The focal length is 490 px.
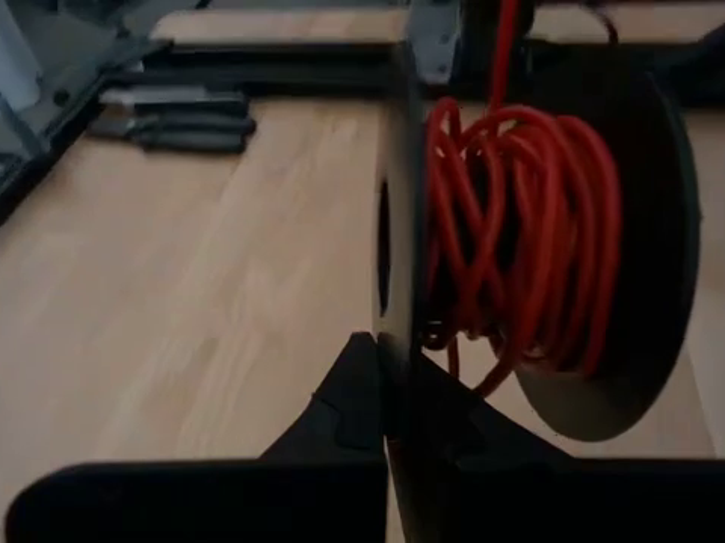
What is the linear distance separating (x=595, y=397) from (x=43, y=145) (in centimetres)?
44.5

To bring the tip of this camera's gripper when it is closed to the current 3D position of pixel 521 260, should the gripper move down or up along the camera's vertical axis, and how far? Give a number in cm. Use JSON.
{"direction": "up", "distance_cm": 2.2}

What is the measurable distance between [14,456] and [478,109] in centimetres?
40.2

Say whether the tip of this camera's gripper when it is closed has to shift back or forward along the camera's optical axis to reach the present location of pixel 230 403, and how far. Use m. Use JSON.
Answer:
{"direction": "forward", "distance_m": 0.152}

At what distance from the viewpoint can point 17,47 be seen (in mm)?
1900

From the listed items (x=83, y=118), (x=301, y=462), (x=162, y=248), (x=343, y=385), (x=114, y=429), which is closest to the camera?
(x=301, y=462)

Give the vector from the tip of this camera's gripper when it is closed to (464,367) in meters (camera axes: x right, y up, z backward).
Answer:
(0.050, -0.032, -0.158)

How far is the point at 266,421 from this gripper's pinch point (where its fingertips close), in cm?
16.6

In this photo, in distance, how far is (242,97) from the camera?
1.411 feet

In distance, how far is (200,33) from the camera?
0.539 meters

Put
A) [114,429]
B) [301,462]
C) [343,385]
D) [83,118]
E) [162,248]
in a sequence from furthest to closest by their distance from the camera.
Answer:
[83,118] > [162,248] > [114,429] > [343,385] > [301,462]

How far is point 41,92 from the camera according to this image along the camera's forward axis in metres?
2.022

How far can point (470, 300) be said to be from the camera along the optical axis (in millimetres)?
87

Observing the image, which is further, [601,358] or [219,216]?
[219,216]

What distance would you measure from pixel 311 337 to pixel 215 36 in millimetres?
410

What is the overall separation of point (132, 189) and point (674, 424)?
1.287ft

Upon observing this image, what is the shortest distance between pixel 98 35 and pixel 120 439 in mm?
2642

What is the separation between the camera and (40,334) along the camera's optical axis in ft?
0.986

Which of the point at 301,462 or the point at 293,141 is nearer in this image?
the point at 301,462

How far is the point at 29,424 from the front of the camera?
26.2 centimetres

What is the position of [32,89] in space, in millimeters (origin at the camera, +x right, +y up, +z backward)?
(-1382, 763, -1978)

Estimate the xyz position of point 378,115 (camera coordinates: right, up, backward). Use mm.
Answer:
(13, 134, -420)

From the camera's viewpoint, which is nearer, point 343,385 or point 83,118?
point 343,385

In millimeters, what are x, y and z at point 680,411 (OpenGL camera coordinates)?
(156, -69, -244)

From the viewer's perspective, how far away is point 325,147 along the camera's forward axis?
39.9 centimetres

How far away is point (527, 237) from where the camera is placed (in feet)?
0.285
